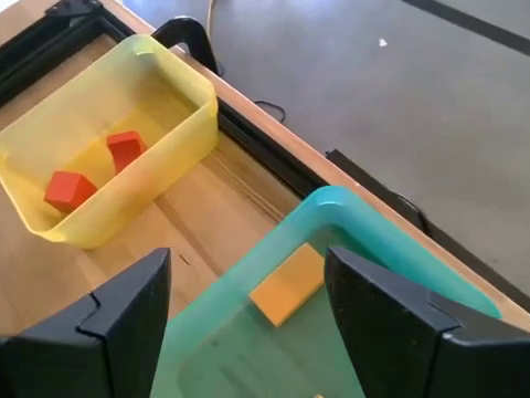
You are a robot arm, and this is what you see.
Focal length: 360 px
Operator: Distance check: which is closer to the gripper's fingertips, the teal bin at x=229, y=357 or the orange block at x=70, y=188? Format: JSON
Robot: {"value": "teal bin"}
Operator: I need the orange cube at x=126, y=147 at the teal bin at x=229, y=357. Do I move it left or right in the picture? Format: JSON
Robot: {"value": "right"}
Operator: When the teal bin at x=229, y=357 is moved to the orange cube at x=126, y=147, is the motion up or down in the image? Format: JSON
Robot: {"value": "up"}
